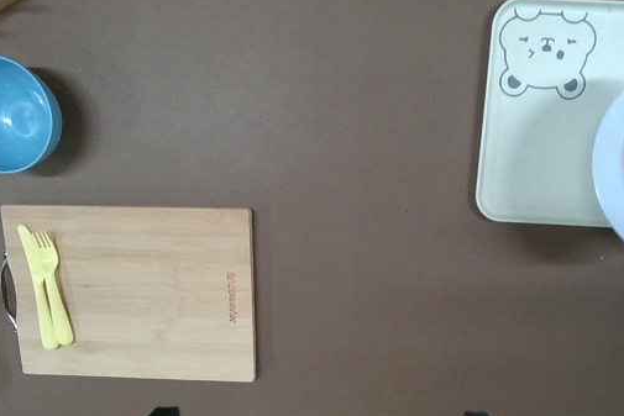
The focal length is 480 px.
Let's figure out how wide the wooden board at (155, 282) is. In inches, please. Digits only. Answer: 12.7
I want to know how far the yellow plastic fork is from the camera. In inches, please. Digits only. Answer: 24.7
For this image, determine the depth of the wooden board at (155, 282). In inches, please. Digits only. Answer: 25.0
